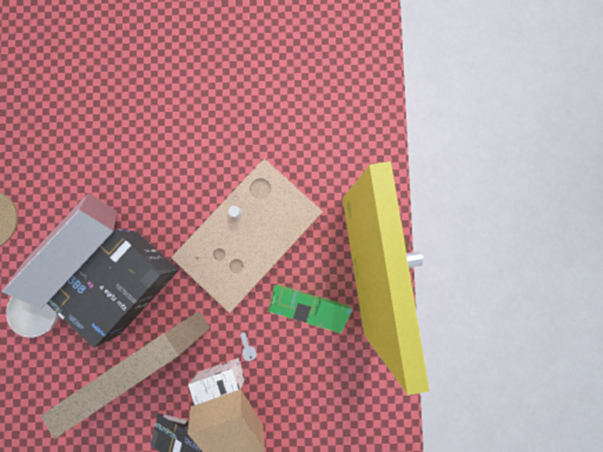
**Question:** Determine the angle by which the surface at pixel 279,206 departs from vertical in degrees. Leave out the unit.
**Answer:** 90

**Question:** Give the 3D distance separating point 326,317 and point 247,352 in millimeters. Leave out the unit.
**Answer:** 131

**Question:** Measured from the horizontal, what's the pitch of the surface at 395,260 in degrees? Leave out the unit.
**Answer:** 0

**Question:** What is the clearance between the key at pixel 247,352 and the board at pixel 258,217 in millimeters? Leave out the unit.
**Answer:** 35

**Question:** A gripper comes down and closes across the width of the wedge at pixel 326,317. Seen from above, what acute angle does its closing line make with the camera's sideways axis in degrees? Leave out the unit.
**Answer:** 73

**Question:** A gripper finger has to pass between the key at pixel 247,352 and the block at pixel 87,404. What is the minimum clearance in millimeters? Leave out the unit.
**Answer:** 48

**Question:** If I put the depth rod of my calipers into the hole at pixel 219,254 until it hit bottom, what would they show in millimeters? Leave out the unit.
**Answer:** 9

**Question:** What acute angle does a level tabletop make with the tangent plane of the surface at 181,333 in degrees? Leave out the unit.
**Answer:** 90

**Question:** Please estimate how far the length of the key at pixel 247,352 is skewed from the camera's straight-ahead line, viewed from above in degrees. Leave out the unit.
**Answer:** 19

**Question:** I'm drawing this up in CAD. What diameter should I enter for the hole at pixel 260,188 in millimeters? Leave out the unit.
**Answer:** 33

